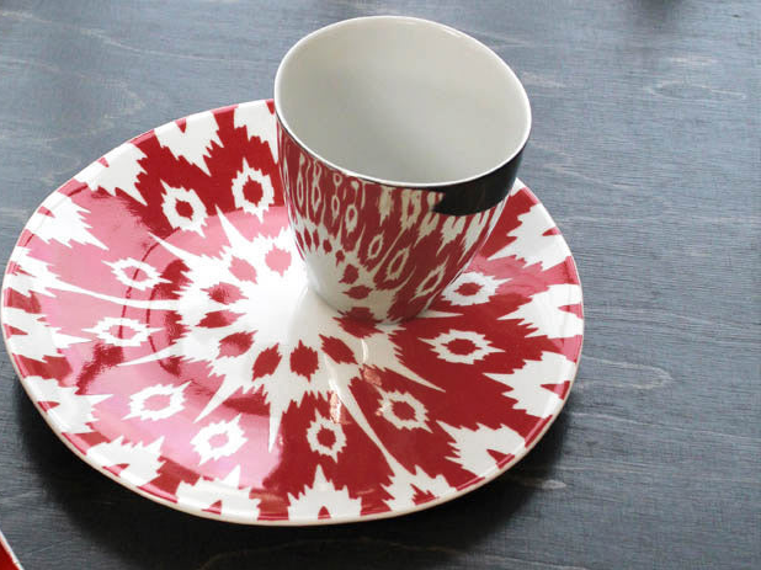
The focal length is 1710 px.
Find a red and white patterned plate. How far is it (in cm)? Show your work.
Location: (262, 352)
Endpoints: (6, 283), (563, 401)
Span in pixels = sqrt((563 - 6)**2 + (401 - 283)**2) = 569 px
True span ~ 20.2 cm
Distance = focal length * true span / span in pixels = 1710 * 20.2 / 569 = 60.7 cm
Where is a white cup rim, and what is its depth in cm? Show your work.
Location: (425, 26)
Endpoints: (275, 78), (531, 124)
Span in pixels = sqrt((531 - 275)**2 + (124 - 78)**2) = 260 px
True span ~ 9.2 cm
Distance = focal length * true span / span in pixels = 1710 * 9.2 / 260 = 60.5 cm
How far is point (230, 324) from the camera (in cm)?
61.3
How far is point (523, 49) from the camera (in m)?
0.736
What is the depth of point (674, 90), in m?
0.722
